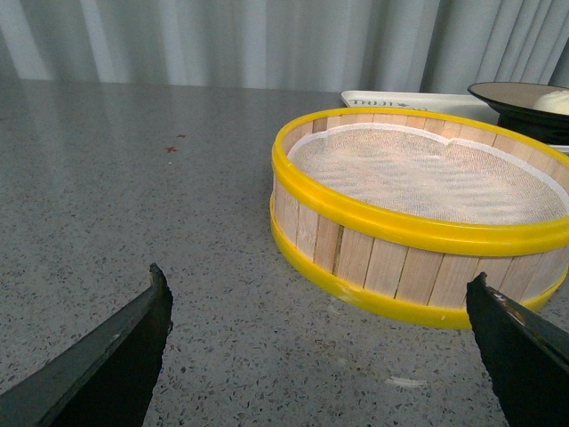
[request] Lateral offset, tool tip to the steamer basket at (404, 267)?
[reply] Right: 54 millimetres
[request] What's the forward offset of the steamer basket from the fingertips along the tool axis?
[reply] 71 millimetres
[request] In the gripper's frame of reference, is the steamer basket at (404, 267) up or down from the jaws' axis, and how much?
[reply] Down: 46 millimetres
